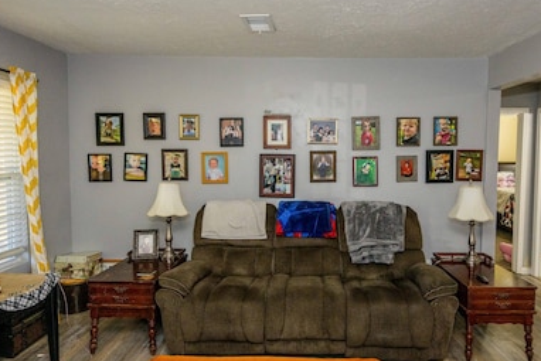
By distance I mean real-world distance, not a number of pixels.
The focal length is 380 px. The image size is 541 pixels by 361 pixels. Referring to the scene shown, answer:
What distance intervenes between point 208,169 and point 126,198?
881mm

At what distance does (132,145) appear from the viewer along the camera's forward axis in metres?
3.84

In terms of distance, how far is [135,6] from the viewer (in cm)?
253

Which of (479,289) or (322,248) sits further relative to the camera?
(322,248)

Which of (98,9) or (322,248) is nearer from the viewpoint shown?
(98,9)

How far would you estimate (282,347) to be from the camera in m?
2.70

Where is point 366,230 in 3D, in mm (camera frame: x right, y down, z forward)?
(839, 428, 3234)

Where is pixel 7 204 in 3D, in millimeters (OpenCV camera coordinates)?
(-2117, 194, 3231)

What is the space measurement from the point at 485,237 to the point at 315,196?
1726mm

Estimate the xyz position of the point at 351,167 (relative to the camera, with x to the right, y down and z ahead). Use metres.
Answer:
(0.82, -0.13, 3.69)

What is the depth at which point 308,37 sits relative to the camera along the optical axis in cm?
304

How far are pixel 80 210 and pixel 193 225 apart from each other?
116 cm

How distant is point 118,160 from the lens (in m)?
3.86

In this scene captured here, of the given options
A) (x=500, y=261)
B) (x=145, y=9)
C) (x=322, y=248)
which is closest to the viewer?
(x=145, y=9)

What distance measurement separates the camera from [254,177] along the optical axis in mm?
3770

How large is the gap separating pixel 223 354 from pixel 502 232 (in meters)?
5.52

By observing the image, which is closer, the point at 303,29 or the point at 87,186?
the point at 303,29

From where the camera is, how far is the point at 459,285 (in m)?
2.75

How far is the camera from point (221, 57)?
3.71 meters

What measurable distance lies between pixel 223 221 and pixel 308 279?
93 cm

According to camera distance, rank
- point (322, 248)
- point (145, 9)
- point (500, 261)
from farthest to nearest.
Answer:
1. point (500, 261)
2. point (322, 248)
3. point (145, 9)

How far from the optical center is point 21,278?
2669 mm

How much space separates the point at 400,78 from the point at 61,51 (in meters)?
3.26
